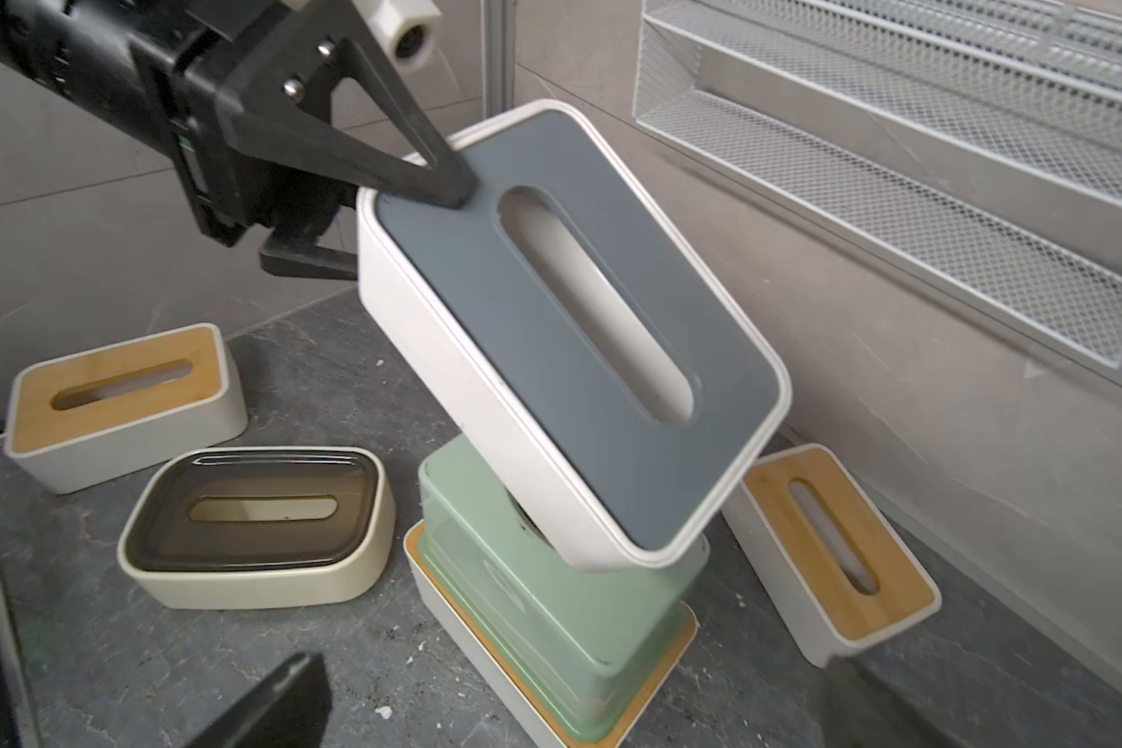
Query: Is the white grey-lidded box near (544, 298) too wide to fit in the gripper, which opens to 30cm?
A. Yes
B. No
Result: B
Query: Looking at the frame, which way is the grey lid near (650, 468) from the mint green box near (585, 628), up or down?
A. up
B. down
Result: A
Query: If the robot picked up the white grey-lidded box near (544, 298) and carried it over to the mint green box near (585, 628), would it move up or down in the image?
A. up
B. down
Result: B
